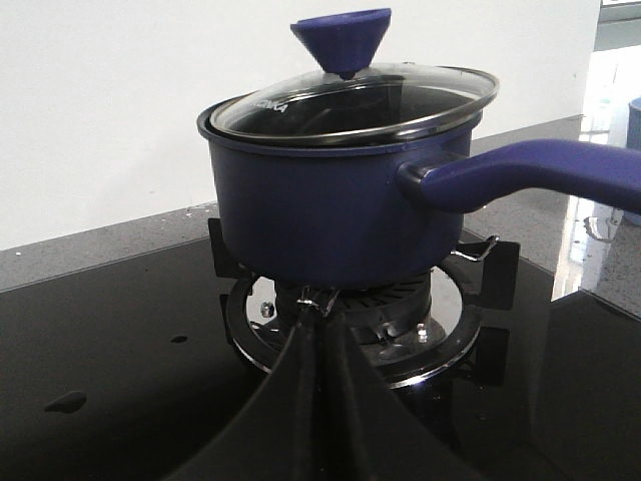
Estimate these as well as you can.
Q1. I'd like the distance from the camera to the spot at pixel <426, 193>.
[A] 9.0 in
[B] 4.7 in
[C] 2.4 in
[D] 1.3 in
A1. [A] 9.0 in

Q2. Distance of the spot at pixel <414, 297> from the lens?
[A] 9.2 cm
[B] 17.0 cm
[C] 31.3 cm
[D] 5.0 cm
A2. [C] 31.3 cm

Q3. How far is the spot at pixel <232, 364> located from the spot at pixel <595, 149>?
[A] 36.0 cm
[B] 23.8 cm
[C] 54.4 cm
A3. [B] 23.8 cm

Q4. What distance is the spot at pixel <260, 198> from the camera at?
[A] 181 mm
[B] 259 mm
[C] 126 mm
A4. [B] 259 mm

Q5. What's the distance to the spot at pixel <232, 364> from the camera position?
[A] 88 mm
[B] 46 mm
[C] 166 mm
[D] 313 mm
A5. [D] 313 mm

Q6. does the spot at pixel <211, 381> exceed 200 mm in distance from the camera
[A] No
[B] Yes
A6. [B] Yes

